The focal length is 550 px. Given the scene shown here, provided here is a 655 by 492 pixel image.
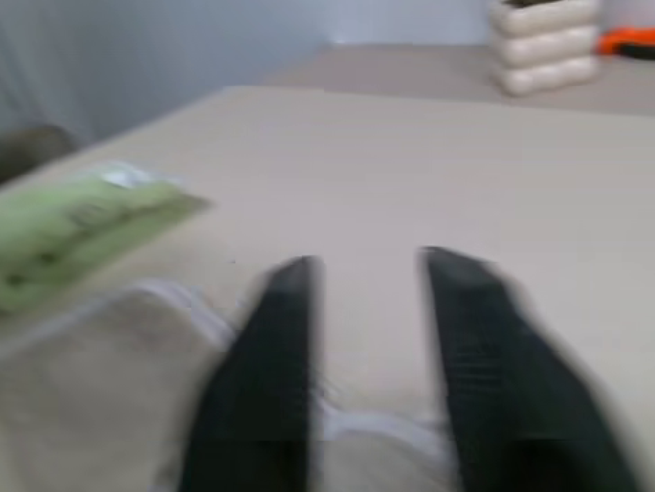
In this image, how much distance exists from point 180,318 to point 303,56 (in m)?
0.699

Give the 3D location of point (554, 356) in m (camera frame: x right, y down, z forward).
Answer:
(0.029, 0.014, 0.069)

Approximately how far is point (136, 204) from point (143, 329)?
130 mm

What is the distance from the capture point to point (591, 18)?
1.636 ft

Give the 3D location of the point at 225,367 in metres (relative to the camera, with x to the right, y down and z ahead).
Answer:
(-0.013, 0.015, 0.068)

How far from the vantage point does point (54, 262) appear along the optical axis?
0.374 m

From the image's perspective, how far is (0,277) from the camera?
0.347 meters

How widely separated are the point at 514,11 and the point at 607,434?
0.519 m

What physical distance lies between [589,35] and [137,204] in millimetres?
430

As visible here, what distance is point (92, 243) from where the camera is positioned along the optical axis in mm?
390

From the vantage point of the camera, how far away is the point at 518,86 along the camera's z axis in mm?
526

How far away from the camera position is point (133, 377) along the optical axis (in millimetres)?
271

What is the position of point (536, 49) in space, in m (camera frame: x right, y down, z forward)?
(0.197, -0.185, 0.510)

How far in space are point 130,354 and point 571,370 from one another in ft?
0.849

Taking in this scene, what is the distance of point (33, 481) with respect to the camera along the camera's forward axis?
9.26 inches

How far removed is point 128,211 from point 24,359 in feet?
0.423

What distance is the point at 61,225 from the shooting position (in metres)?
0.374

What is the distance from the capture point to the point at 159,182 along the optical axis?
42.0 cm
